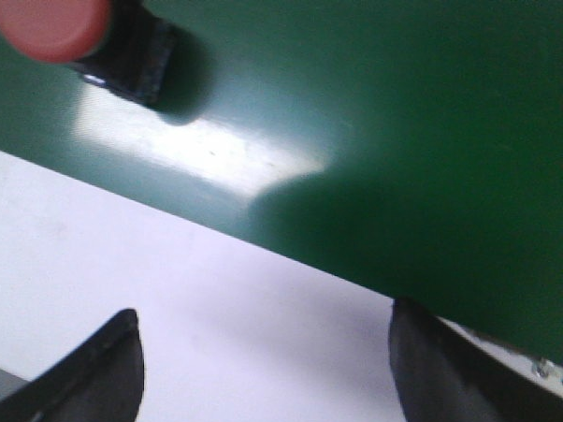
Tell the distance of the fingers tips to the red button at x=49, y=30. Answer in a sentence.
The Euclidean distance from the gripper fingertips to the red button at x=49, y=30 is 91 millimetres.

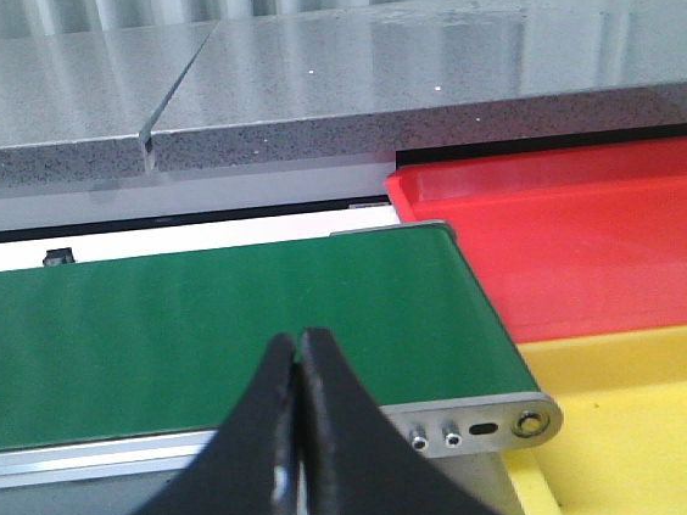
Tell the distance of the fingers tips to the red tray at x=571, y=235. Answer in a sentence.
The Euclidean distance from the gripper fingertips to the red tray at x=571, y=235 is 430 millimetres.

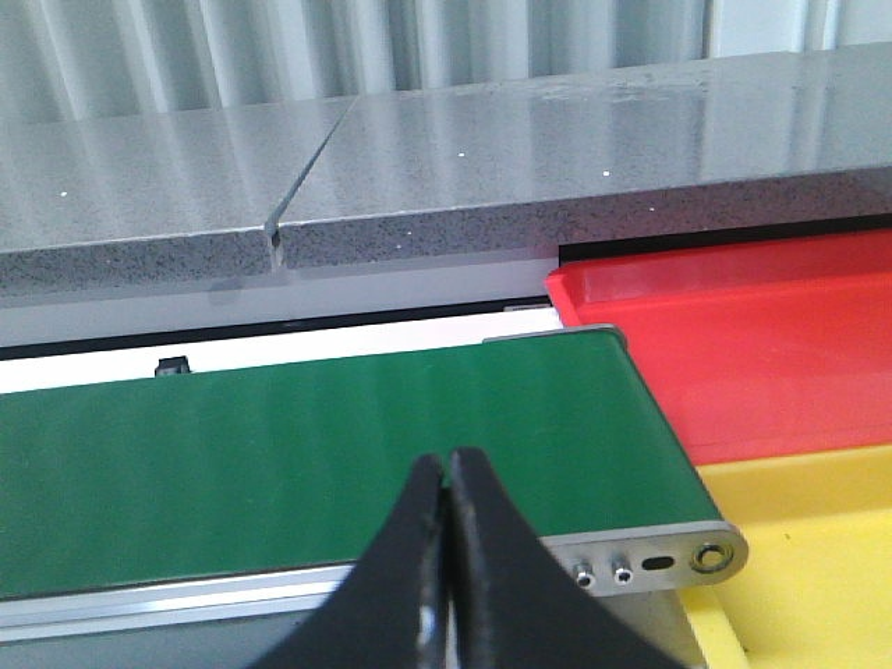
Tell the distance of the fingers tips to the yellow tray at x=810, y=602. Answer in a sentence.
The Euclidean distance from the gripper fingertips to the yellow tray at x=810, y=602 is 253 millimetres.

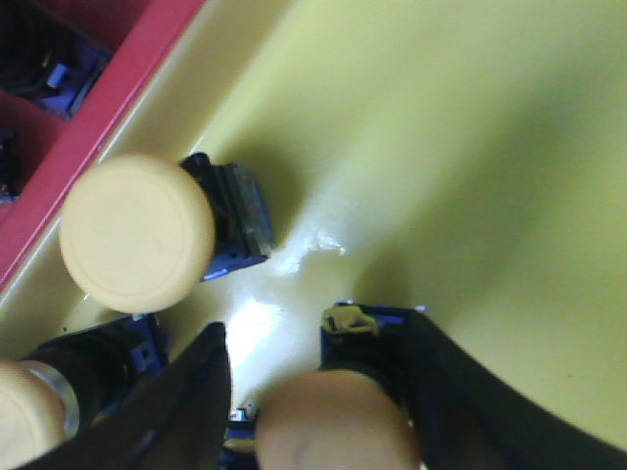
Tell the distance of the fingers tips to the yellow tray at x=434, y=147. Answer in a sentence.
The Euclidean distance from the gripper fingertips to the yellow tray at x=434, y=147 is 98 millimetres.

